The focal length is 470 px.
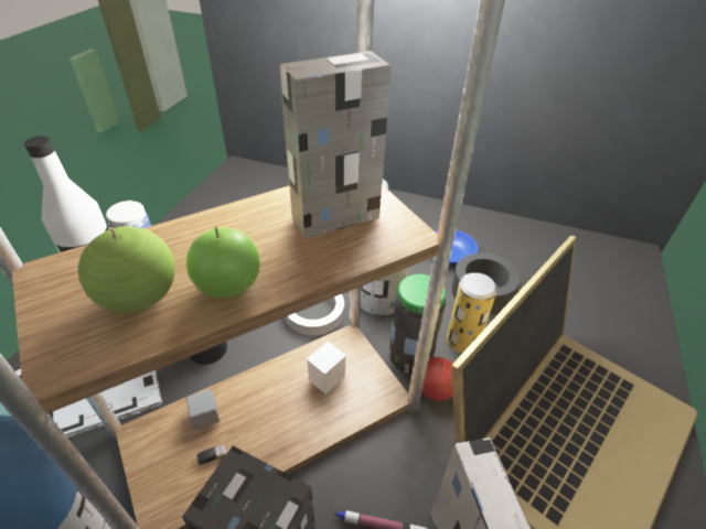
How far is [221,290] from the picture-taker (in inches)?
14.97

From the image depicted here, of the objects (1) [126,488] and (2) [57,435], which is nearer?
(2) [57,435]

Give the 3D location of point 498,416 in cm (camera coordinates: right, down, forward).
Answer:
(19.7, 20.6, 64.2)

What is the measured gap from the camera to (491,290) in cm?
67.1

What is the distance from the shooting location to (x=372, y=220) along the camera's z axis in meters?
0.494

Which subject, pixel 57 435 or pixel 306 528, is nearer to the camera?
pixel 57 435

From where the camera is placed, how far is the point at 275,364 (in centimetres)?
71.2

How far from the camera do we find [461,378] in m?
0.516

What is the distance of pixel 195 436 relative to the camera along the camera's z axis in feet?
2.048

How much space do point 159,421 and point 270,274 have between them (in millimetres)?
346

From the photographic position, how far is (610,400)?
2.239 feet

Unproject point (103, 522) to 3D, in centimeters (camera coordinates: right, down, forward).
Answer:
(-25.6, 26.5, 48.5)

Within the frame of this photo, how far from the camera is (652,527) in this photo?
1.867 feet

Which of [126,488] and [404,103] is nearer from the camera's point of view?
[126,488]

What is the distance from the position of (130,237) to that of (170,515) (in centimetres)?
36.8

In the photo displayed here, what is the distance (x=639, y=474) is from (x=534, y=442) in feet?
0.426

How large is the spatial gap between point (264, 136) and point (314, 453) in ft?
2.519

